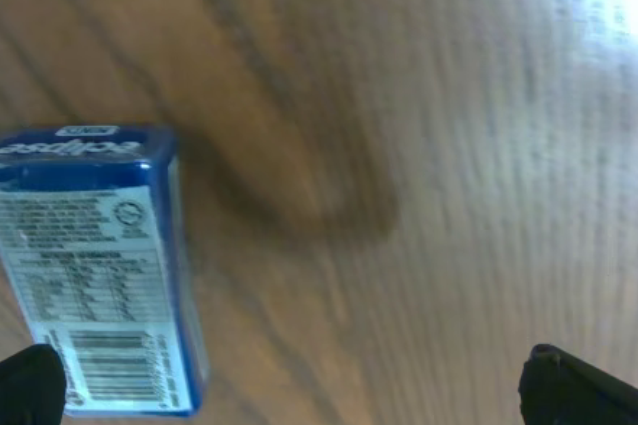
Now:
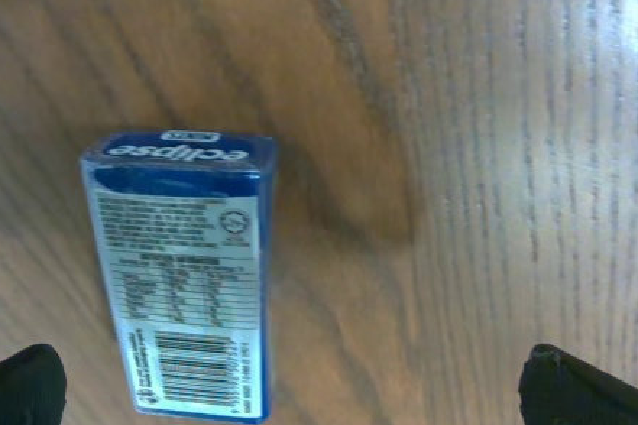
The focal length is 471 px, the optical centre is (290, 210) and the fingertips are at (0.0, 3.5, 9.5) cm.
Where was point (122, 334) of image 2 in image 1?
[36, 337]
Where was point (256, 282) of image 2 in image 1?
[162, 273]
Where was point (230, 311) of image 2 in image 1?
[141, 305]
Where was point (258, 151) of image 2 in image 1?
[150, 140]
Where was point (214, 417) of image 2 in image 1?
[144, 413]
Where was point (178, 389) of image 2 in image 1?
[103, 388]
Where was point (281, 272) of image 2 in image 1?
[200, 263]
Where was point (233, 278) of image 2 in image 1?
[138, 270]
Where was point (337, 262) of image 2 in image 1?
[255, 250]
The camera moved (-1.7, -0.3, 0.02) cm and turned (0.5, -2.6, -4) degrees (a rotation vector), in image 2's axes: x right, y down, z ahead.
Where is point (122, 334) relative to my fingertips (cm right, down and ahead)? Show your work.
In image 1: (36, 337)
Lens distortion: small
Without the rotation = (36, 337) rotated by (-0.5, 2.6, 4) degrees = (54, 321)
Disparity in x = 54 − 122 = -68 px
Pixels from centre = 54 − 290 = -236 px
Depth = (focal length × move right − pixels from centre × move ahead) ÷ disparity = (471 × (-1.7) − (-236) × 0.02) ÷ (-68) = (-800.7 − (-4.72)) ÷ (-68) = -795.98 ÷ (-68) = 11.7 cm
Right of the camera = (x − centre x) × depth ÷ focal length = (122 − 290) × 11.7 ÷ 471 = -4.2 cm
Down from the camera = (y − centre y) × depth ÷ focal length = (334 − 210) × 11.7 ÷ 471 = 3.1 cm
Offset = (right, down, depth) − fingertips = (-4.2, 3.1, 11.7) − (0.0, 3.5, 9.5) = (-4.2, -0.4, 2.2) cm
If I closed now, would that point be between the fingertips? no
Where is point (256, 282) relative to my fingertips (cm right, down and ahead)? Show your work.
In image 1: (162, 273)
Lens distortion: small
Without the rotation = (162, 273) rotated by (-0.5, 2.6, 4) degrees = (180, 268)
Disparity in x = 180 − 256 = -76 px
Pixels from centre = 180 − 290 = -110 px
Depth = (focal length × move right − pixels from centre × move ahead) ÷ disparity = (471 × (-1.7) − (-110) × 0.02) ÷ (-76) = (-800.7 − (-2.2)) ÷ (-76) = -798.5 ÷ (-76) = 10.5 cm
Right of the camera = (x − centre x) × depth ÷ focal length = (256 − 290) × 10.5 ÷ 471 = -0.8 cm
Down from the camera = (y − centre y) × depth ÷ focal length = (282 − 210) × 10.5 ÷ 471 = 1.6 cm
Offset = (right, down, depth) − fingertips = (-0.8, 1.6, 10.5) − (0.0, 3.5, 9.5) = (-0.8, -1.9, 1.0) cm
If I closed now, would that point be between the fingertips? no
